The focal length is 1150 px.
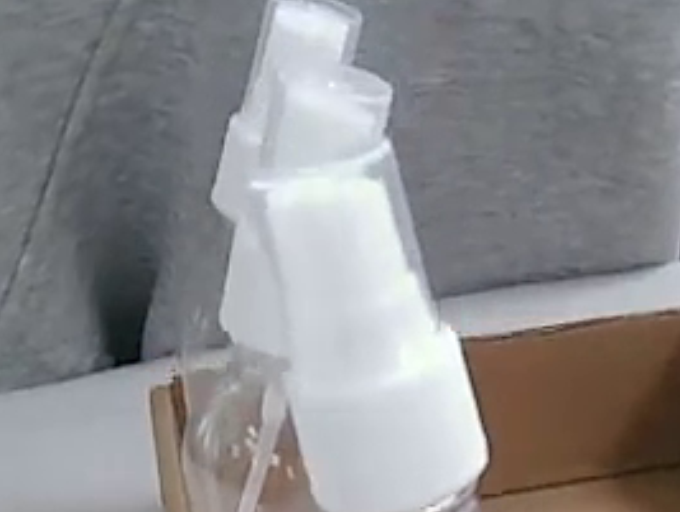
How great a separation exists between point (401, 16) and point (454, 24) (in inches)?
0.73

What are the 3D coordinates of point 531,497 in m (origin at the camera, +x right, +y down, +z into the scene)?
(0.054, 0.068, 0.319)

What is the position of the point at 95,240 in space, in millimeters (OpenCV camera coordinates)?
(-79, -5, 372)

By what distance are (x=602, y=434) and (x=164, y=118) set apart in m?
0.160

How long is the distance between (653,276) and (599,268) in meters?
0.019

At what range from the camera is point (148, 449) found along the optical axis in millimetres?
346

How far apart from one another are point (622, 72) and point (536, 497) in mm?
149

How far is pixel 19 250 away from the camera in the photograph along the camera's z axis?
1.194ft

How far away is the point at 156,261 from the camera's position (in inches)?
15.20

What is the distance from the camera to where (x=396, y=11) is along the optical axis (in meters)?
0.360

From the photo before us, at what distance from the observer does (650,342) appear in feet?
1.036

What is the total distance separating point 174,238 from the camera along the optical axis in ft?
1.251

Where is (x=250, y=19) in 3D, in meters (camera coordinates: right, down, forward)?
(-0.026, -0.068, 0.343)

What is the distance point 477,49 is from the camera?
1.237 feet

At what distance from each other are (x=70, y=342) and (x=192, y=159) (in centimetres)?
7.8

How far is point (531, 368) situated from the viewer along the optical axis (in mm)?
312

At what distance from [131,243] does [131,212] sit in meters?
0.012

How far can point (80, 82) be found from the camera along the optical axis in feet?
1.114
